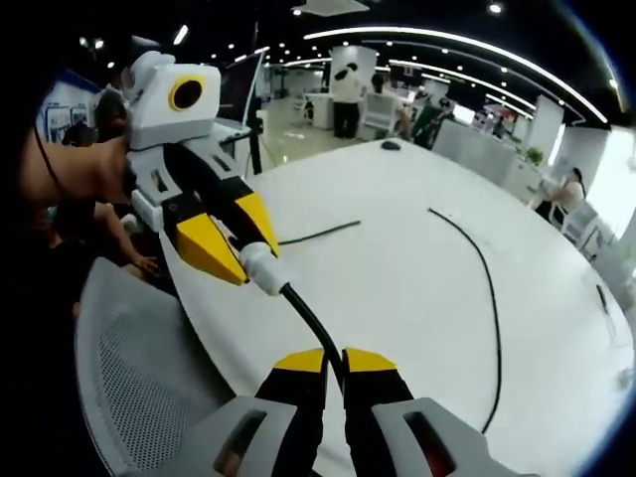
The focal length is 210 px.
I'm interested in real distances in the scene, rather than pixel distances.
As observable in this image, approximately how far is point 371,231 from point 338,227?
6.9 cm

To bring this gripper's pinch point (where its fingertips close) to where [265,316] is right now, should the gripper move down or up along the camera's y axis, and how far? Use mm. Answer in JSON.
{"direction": "down", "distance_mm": 37}

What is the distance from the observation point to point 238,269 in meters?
0.11

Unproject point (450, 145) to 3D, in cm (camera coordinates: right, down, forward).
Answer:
(66.7, -55.0, 89.9)

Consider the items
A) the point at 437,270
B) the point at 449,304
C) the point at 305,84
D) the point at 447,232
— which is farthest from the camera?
the point at 305,84

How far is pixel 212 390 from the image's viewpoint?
0.20m

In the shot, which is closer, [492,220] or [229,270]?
[229,270]

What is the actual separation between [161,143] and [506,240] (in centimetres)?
73.0

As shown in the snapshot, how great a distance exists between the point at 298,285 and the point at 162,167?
25.7 centimetres

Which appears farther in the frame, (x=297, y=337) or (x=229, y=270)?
(x=297, y=337)

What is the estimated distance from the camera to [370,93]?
236.9cm

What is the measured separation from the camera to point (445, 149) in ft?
3.03

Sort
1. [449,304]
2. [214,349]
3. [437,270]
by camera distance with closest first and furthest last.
[214,349]
[449,304]
[437,270]

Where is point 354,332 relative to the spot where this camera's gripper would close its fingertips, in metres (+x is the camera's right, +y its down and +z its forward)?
(0.033, 0.055, 0.146)

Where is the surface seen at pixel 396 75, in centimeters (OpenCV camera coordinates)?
(118.4, -297.3, 257.5)

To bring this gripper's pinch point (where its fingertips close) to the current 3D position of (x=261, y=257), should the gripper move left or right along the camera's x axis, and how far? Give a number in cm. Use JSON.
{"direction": "left", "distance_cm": 4.0}

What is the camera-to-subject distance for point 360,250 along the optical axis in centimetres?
38.6

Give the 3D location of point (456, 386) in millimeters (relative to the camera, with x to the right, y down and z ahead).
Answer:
(180, 194, 204)

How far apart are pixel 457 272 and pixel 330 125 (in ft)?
13.45

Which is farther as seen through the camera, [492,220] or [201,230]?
[492,220]

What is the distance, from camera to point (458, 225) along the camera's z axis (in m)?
0.47

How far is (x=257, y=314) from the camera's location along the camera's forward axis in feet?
0.92

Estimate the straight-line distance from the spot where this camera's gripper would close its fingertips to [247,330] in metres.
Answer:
0.19

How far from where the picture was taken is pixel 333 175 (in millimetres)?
608

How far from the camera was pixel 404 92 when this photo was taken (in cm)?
275.7

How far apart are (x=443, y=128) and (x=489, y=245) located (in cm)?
83.5

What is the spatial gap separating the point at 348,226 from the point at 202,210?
1.140 feet
